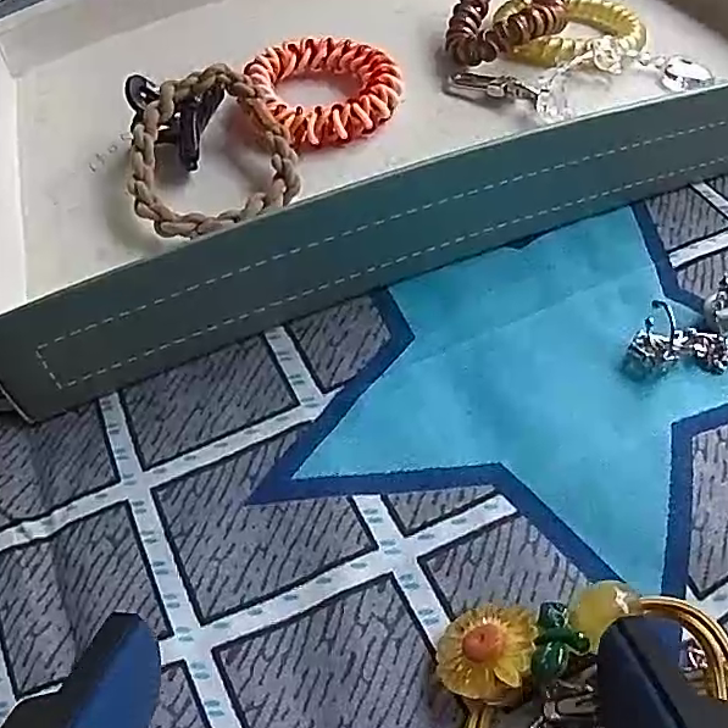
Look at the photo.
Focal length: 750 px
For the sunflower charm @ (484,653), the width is 1.7 centimetres.
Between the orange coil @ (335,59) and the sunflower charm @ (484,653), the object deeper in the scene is the orange coil.
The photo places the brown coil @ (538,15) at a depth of 21.7 centimetres.
